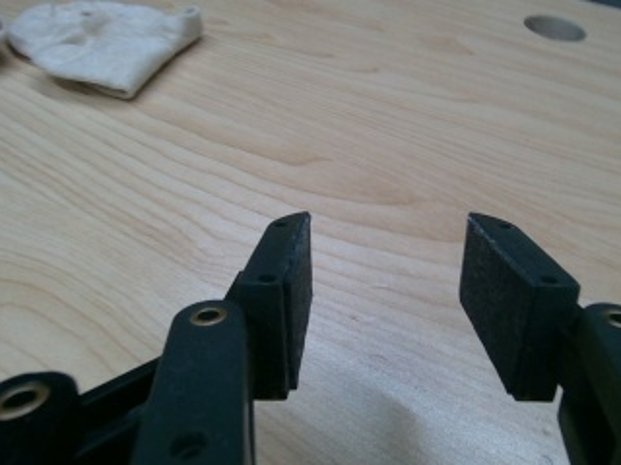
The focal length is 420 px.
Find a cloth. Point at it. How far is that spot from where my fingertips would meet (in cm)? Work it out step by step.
Where the fingertips would meet: pixel (385, 256), depth ~ 11.2 cm
Cloth: pixel (99, 43), depth ~ 23.0 cm
Forward = object depth - fingertip depth = 23.0 - 11.2 = 11.8 cm
Right of the fingertips ~ -14.8 cm
Down from the fingertips ~ -11.0 cm
Distance = sqrt(forward**2 + right**2 + down**2) = sqrt(11.8**2 + (-14.8)**2 + (-11.0)**2) = 21.9 cm
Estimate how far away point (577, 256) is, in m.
0.173
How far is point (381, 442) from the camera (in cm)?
12.0
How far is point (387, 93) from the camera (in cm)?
24.7
